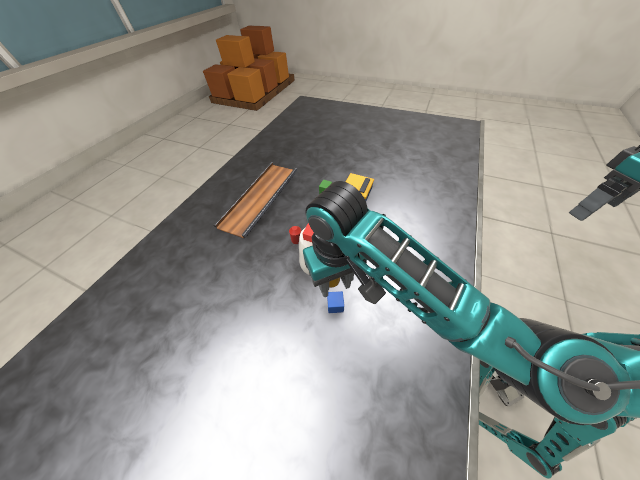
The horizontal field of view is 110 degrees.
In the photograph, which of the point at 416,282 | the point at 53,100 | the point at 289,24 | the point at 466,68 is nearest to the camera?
the point at 416,282

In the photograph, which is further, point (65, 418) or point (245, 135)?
point (245, 135)

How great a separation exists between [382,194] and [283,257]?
466mm

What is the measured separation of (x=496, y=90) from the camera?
3.22 metres

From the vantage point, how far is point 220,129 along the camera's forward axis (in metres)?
2.99

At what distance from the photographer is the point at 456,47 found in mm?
3052

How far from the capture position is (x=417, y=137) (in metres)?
1.13

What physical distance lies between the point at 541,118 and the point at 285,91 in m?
3.54

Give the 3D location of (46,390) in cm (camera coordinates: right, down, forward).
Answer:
(-65.8, 36.2, 54.1)

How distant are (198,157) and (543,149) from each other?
3.83 m

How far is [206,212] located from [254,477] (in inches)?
30.90

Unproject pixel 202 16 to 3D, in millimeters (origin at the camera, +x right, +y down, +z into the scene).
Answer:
(-1625, -3091, 3110)

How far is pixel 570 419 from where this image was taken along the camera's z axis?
214mm

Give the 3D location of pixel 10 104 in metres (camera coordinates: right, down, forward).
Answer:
(-2.789, -1.221, 2.027)

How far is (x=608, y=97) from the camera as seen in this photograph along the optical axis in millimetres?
2845

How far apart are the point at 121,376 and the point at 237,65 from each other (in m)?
3.80

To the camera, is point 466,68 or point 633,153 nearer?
point 633,153

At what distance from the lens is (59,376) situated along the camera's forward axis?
55.7 cm

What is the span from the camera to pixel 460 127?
1.17 metres

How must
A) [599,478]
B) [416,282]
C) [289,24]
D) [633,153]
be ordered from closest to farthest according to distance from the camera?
1. [416,282]
2. [633,153]
3. [599,478]
4. [289,24]

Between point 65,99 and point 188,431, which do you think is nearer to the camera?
point 188,431

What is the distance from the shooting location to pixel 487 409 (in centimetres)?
114.8

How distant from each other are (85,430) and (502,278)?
6.857 feet
